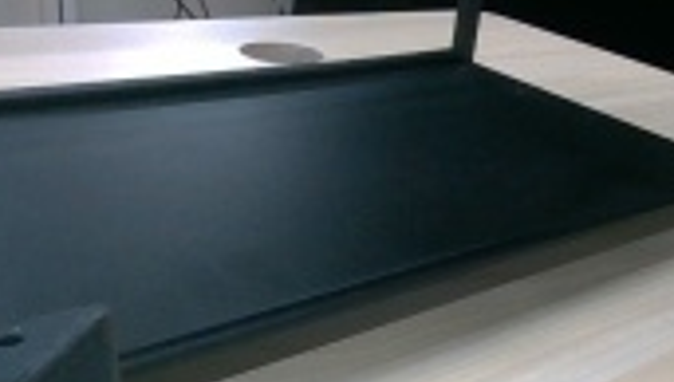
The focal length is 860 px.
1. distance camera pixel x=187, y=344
Approximately 22.6 centimetres.
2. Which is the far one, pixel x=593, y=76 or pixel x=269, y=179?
It's pixel x=593, y=76.
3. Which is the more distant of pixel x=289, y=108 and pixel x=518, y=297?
My answer is pixel x=289, y=108.
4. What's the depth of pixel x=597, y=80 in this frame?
Around 56.3 centimetres.
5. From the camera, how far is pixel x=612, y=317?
Looks like 27.6 centimetres.
